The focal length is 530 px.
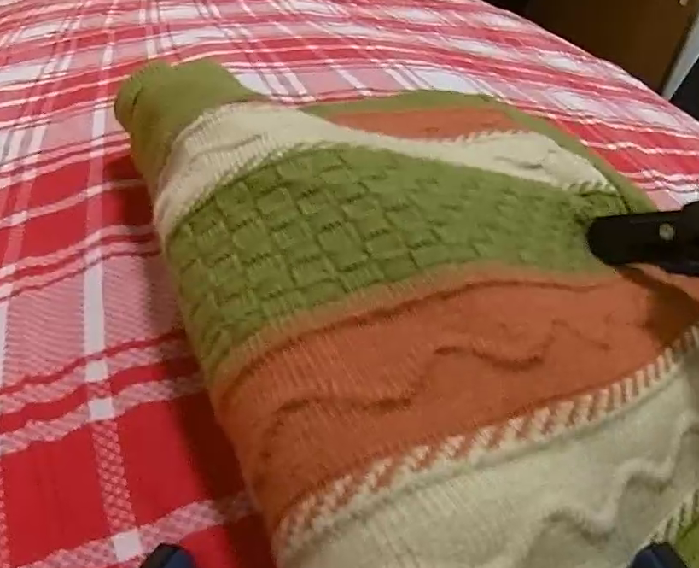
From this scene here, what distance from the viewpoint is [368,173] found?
15.1cm

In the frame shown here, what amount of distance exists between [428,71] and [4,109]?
323mm

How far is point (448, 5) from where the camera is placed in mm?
802

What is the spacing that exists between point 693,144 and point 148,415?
0.604 metres

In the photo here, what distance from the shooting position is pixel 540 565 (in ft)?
0.252

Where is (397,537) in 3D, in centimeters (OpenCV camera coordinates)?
(0.7, 4.1, 7.7)

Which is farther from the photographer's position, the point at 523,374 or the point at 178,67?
the point at 178,67

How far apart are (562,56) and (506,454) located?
0.735 meters

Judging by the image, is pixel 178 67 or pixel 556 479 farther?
pixel 178 67

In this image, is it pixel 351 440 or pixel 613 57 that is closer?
pixel 351 440

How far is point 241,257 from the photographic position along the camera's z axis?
130mm

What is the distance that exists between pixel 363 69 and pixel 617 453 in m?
0.347

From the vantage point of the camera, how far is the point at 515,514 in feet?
0.265

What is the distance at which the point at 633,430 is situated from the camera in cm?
10.2

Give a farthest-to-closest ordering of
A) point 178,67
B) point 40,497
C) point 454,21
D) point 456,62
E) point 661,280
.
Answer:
point 454,21 → point 456,62 → point 178,67 → point 661,280 → point 40,497

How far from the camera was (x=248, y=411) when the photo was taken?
0.105 m

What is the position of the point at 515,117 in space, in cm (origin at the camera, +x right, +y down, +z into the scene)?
(8.3, -9.1, 25.7)

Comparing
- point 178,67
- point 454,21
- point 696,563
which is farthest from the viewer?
point 454,21

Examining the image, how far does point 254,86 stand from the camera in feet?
1.059

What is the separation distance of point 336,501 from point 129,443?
73mm

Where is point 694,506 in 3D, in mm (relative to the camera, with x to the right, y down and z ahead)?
(82, 49, 95)

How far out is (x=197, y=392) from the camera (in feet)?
0.473

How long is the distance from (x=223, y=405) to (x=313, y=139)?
86 millimetres
